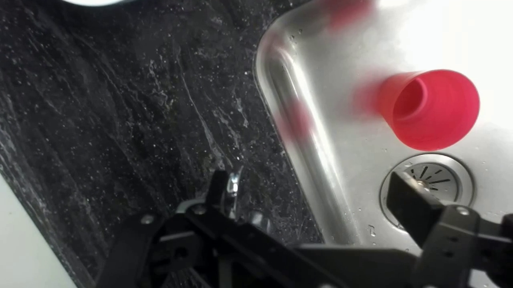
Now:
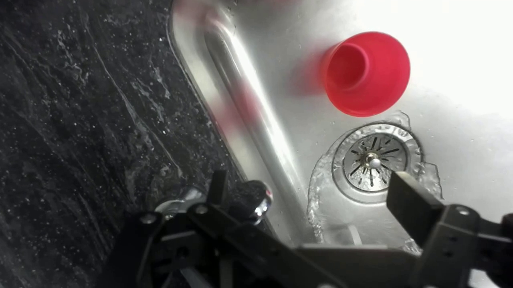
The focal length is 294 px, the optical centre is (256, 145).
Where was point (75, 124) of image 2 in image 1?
[154, 145]
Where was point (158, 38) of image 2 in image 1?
[243, 72]
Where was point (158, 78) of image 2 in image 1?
[239, 108]
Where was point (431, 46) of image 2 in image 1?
[493, 80]
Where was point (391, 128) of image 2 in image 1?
[444, 158]
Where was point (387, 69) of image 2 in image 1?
[450, 103]
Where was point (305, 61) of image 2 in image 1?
[362, 89]
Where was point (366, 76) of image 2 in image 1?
[423, 107]
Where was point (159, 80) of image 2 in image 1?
[240, 110]
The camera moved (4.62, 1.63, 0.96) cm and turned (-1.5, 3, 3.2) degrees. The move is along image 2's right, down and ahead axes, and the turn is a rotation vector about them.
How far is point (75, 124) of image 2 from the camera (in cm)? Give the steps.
In image 1: (154, 145)
Lens distortion: small
Without the rotation = (154, 145) rotated by (1.5, -3, -3.2) degrees = (136, 143)
Parallax in x = 136 - 75 = 61 px
Pixels from centre = 136 - 256 = -120 px
Depth = (focal length · move right - pixels from centre · move ahead) / parallax = (294 · 4.62 - (-120) · 0.96) / 61 = (1358.28 - (-115.2)) / 61 = 1473.48 / 61 = 24.2 cm
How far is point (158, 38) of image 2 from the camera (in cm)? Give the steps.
In image 1: (243, 72)
Lens distortion: small
Without the rotation = (243, 72) rotated by (1.5, -3, -3.2) degrees = (223, 65)
Parallax in x = 223 - 158 = 65 px
Pixels from centre = 223 - 256 = -33 px
Depth = (focal length · move right - pixels from centre · move ahead) / parallax = (294 · 4.62 - (-33) · 0.96) / 65 = (1358.28 - (-31.68)) / 65 = 1389.96 / 65 = 21.4 cm
